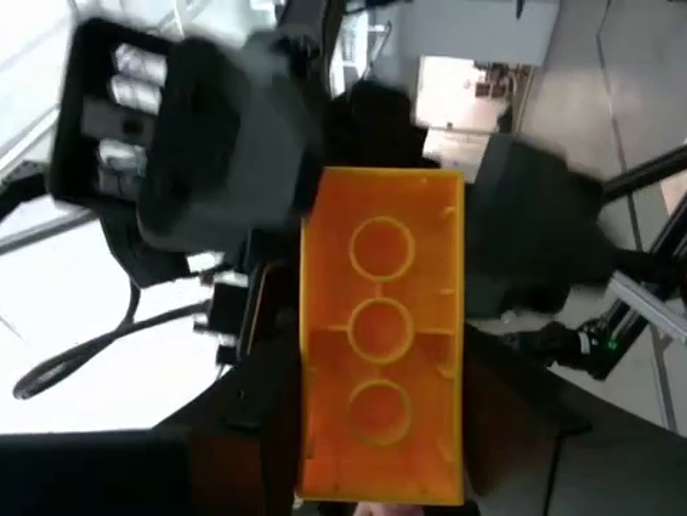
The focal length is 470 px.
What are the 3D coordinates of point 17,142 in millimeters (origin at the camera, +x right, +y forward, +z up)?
(-1498, 2063, 530)

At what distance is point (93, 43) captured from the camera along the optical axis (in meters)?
0.126

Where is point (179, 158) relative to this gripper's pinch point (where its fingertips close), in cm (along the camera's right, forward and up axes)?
(-5.2, 1.4, 4.6)

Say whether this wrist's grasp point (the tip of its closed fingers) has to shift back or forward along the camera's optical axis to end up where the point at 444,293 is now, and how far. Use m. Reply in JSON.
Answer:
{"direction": "back", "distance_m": 0.019}

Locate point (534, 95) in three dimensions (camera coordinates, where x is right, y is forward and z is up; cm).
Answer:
(215.1, 523.9, 183.2)

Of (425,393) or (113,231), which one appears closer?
(425,393)

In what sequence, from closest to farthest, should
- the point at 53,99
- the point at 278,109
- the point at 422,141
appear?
the point at 278,109 < the point at 422,141 < the point at 53,99

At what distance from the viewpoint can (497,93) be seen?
16.900 feet

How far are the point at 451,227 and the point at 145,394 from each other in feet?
11.132

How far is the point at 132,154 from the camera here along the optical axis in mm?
143

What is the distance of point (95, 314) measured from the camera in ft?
8.939

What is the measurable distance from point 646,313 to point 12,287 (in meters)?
2.623

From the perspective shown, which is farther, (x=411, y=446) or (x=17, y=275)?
(x=17, y=275)

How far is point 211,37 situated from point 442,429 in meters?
0.111

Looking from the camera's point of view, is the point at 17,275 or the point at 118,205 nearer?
the point at 118,205

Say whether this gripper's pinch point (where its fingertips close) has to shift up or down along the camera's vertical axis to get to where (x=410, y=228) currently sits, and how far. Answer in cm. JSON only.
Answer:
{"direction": "up", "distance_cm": 2.5}

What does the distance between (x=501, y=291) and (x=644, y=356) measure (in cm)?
285.4

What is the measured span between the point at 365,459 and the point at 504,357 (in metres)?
0.033

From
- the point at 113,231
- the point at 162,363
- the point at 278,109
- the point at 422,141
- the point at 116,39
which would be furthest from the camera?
the point at 162,363

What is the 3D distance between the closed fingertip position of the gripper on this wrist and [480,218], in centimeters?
5.7

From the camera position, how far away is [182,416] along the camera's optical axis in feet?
0.201

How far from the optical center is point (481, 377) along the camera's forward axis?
0.082 m

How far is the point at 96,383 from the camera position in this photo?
272.3 centimetres

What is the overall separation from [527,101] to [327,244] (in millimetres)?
5752

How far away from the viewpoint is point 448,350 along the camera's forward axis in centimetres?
9.0

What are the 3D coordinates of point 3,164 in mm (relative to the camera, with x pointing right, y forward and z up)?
(-1492, 1965, 412)

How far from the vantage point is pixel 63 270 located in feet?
8.215
